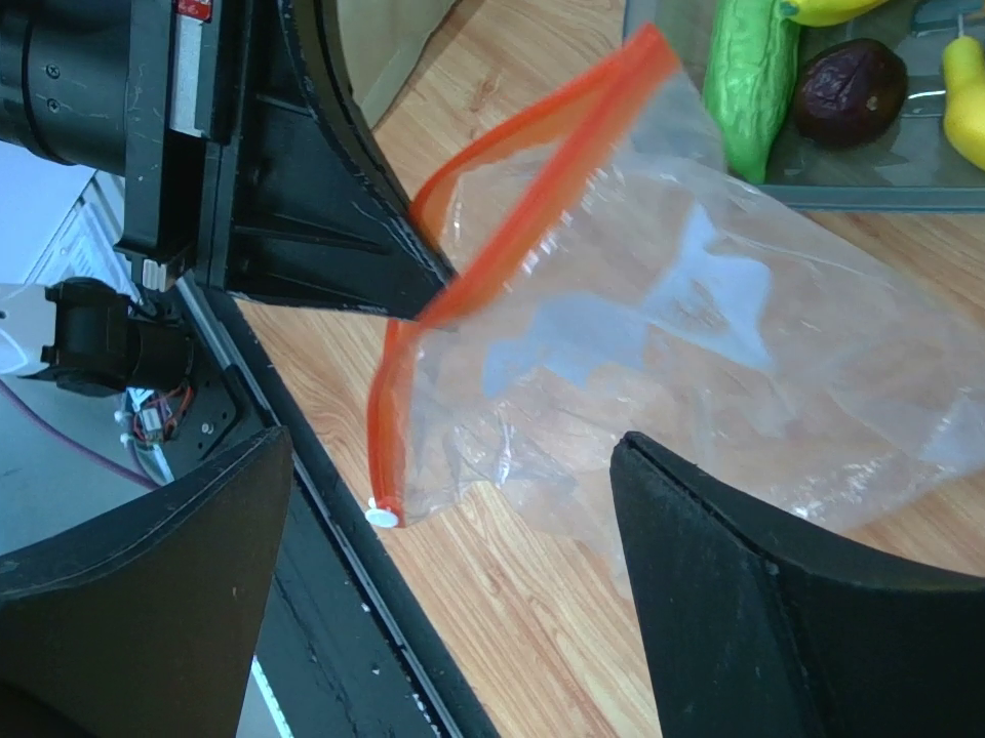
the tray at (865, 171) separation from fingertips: 13.0 in
